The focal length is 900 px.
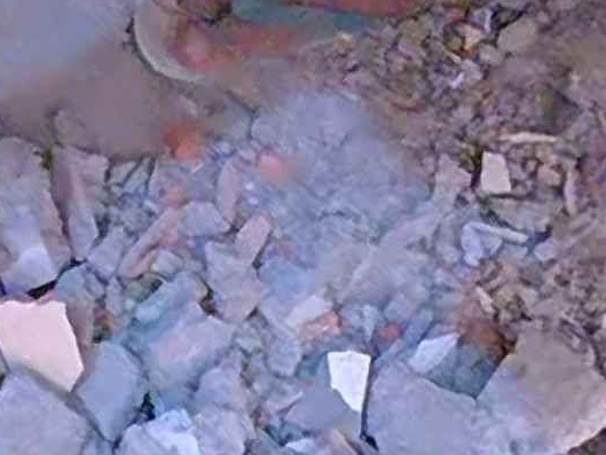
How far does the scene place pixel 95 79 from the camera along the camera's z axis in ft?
1.843

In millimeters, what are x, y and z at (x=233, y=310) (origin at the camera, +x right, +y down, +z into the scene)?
(-40, 47, 510)

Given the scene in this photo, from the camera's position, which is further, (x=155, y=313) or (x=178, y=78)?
(x=178, y=78)

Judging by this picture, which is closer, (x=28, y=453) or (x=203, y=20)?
(x=28, y=453)

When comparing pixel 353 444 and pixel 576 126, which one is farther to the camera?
pixel 576 126

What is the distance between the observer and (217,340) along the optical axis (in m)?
0.503

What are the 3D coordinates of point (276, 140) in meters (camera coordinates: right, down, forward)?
(-0.017, -0.054, 0.562)

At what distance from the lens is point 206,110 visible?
561mm

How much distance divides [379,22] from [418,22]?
2.5cm

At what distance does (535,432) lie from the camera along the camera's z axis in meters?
0.495

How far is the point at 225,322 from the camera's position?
0.506 meters

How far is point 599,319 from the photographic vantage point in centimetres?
55.6

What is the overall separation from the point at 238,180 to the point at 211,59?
0.084 metres

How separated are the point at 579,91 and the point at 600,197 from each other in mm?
70

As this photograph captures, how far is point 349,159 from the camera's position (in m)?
0.570

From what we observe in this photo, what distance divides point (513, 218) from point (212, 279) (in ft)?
0.626

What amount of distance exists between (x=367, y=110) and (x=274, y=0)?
0.092 m

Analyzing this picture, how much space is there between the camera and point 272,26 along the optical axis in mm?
577

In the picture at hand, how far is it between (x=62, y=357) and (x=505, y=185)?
29.2cm

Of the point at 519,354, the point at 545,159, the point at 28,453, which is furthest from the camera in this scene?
the point at 545,159

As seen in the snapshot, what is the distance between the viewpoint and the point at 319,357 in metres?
0.520

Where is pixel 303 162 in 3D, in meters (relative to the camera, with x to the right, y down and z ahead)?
(-0.001, -0.041, 0.563)

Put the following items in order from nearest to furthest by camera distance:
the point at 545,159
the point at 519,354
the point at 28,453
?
the point at 28,453 → the point at 519,354 → the point at 545,159
